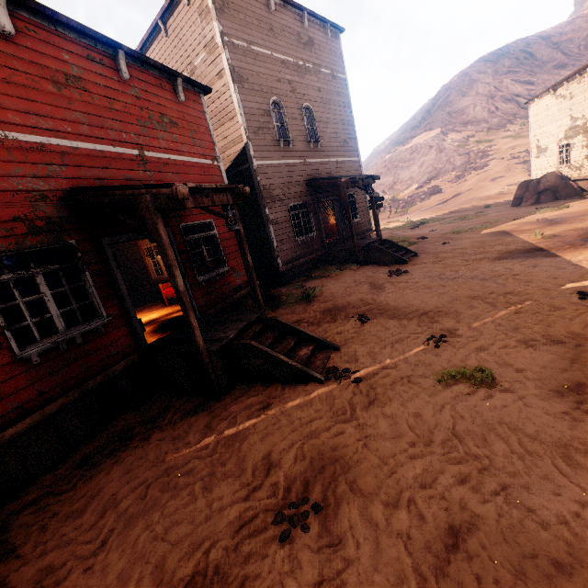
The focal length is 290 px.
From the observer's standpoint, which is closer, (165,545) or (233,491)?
(165,545)

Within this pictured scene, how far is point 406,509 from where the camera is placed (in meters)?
2.70

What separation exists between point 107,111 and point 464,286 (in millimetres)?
9232

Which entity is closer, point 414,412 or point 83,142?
point 414,412

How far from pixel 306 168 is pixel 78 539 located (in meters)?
13.1

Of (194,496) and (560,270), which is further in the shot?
(560,270)

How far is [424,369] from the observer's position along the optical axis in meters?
4.68

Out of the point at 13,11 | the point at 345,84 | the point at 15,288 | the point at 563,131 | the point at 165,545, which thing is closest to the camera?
the point at 165,545

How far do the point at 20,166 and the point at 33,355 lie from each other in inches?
115

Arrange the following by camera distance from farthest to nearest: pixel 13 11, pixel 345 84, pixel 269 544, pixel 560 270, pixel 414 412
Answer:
1. pixel 345 84
2. pixel 560 270
3. pixel 13 11
4. pixel 414 412
5. pixel 269 544

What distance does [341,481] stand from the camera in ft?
10.2

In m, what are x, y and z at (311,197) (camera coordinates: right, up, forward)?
(0.81, 4.37, 13.24)

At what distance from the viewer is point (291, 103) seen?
1231 cm

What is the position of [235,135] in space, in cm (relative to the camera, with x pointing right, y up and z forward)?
(-215, 585, 1086)

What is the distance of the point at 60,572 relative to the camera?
289 cm

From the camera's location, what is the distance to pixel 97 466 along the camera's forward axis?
4336mm

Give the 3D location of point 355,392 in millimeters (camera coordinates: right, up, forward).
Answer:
(944, -1526, 4543)

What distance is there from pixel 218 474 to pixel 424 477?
2.37 meters

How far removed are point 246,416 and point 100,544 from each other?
2.12 m

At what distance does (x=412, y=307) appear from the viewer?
727cm

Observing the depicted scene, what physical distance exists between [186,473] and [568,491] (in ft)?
13.1

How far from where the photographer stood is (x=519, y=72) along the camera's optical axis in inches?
2101

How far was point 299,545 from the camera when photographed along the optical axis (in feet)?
8.60
